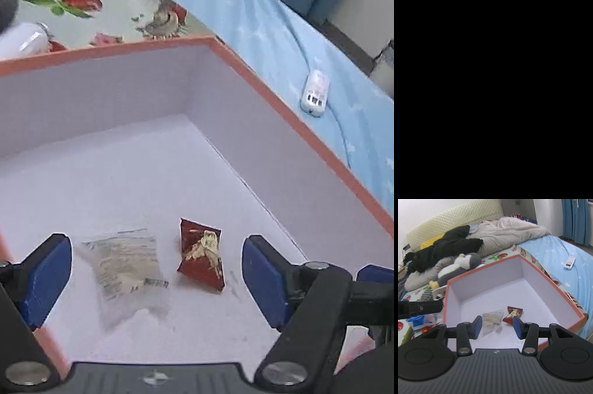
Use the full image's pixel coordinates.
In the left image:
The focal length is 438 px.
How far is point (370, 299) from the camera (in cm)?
8.9
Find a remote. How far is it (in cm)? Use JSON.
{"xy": [316, 83], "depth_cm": 71.1}
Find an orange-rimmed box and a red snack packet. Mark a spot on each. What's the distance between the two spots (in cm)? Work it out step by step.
Orange-rimmed box: pixel (276, 109), depth ≈ 43.7 cm
Red snack packet: pixel (201, 256), depth ≈ 37.9 cm
Difference in the image plane ≈ 15.8 cm
Depth difference = 43.7 - 37.9 = 5.8 cm
Straight-line distance = √(difference in the image plane² + depth difference²) = √(15.8² + 5.8²) = 16.8 cm
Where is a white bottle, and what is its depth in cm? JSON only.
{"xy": [20, 39], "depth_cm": 48.4}
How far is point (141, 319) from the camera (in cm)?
34.7
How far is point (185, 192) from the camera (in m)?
0.46
